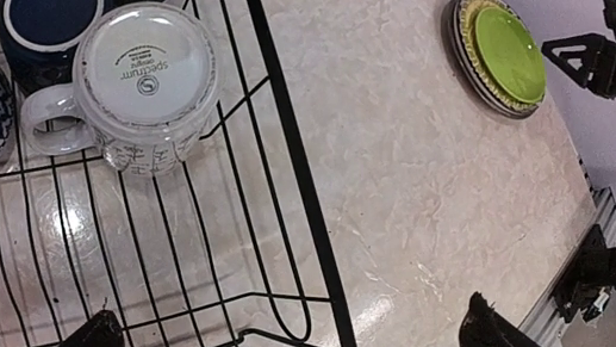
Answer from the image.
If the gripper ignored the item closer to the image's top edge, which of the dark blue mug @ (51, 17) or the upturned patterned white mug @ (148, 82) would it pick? the upturned patterned white mug
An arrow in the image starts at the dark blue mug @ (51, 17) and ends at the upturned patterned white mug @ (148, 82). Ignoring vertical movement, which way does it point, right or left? right
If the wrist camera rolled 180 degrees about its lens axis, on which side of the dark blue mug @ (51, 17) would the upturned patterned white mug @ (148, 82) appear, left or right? left
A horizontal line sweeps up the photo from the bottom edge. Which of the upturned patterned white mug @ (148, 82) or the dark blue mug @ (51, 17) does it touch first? the upturned patterned white mug
